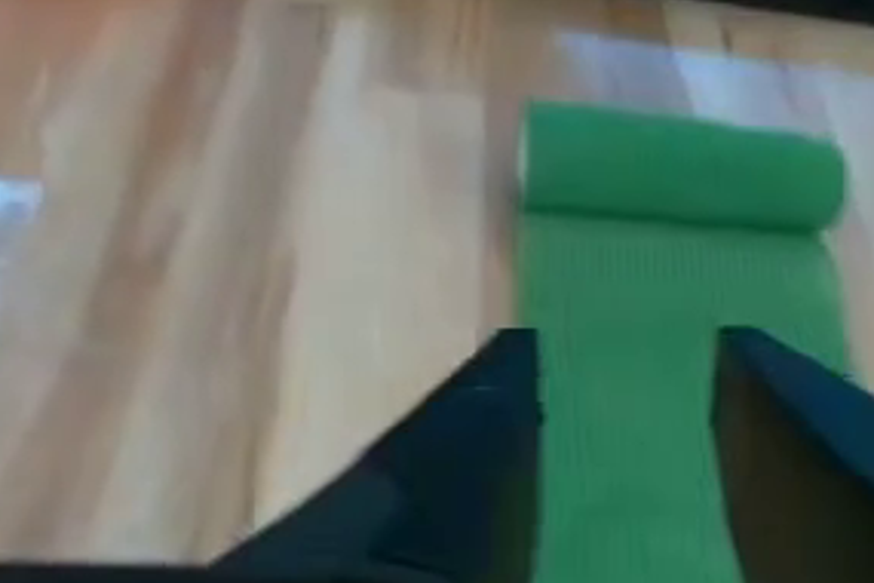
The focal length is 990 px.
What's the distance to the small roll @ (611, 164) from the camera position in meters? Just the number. 0.312
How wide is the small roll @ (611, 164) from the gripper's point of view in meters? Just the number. 0.034
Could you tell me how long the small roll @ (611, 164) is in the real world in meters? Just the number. 0.109
